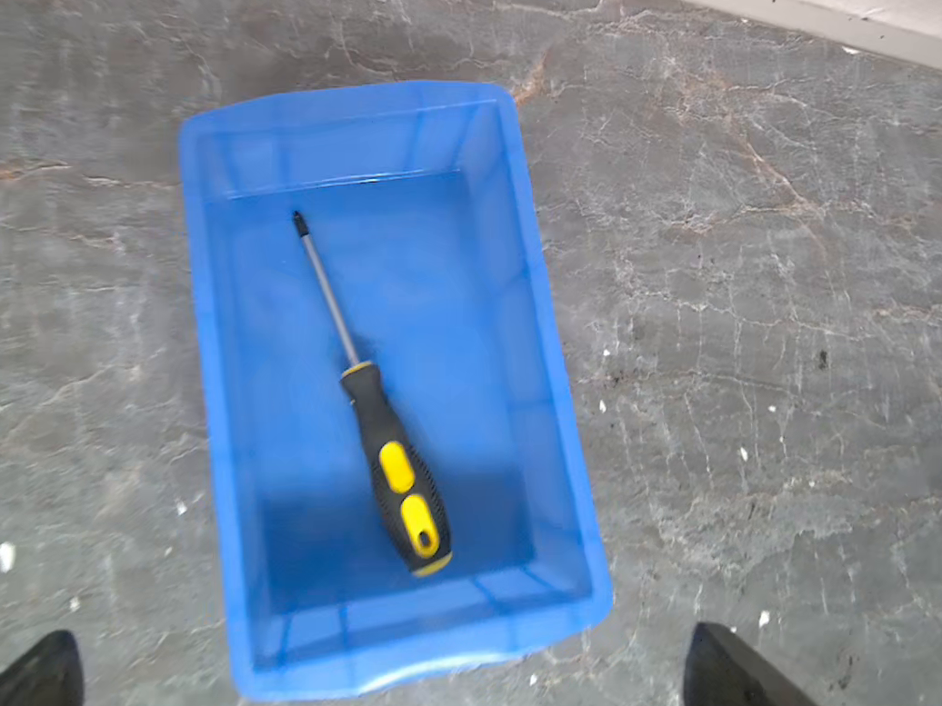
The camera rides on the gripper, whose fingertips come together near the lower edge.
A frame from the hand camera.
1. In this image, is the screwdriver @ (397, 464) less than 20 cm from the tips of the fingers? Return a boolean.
True
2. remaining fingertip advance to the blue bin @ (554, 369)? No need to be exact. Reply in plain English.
It's 13 cm.
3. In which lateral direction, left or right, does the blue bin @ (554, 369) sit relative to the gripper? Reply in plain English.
Going by the photo, right.
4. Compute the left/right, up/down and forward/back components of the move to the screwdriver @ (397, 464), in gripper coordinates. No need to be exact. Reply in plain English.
It's 1 cm right, 7 cm down and 14 cm forward in the gripper's frame.
